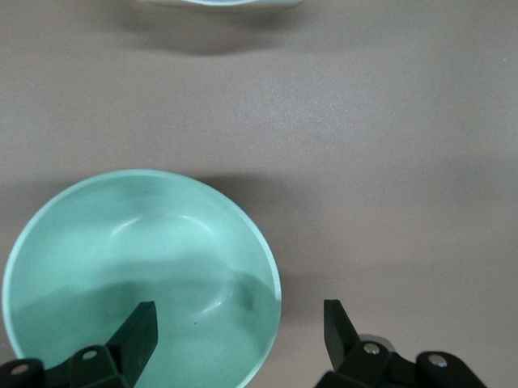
> Operator check: the green bowl at (128, 238) left or right of TCP?
left
> How far is the green bowl at (128, 238) beyond where the jaws currently end, along the gripper axis in m?
0.03 metres
